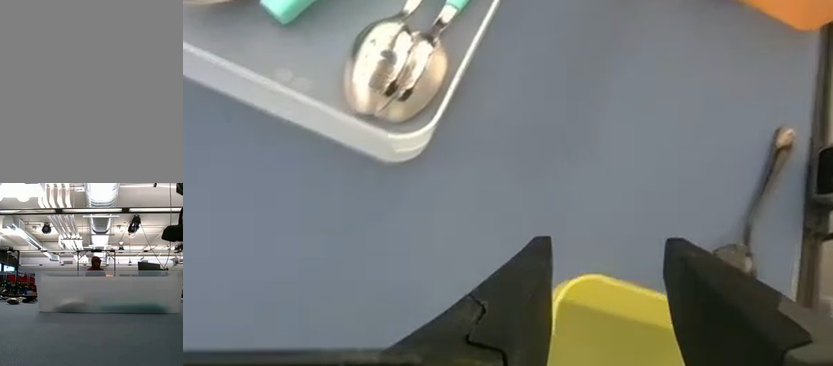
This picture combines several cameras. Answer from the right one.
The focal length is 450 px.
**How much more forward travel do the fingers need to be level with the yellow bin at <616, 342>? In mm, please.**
124 mm

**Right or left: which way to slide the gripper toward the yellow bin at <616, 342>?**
Right

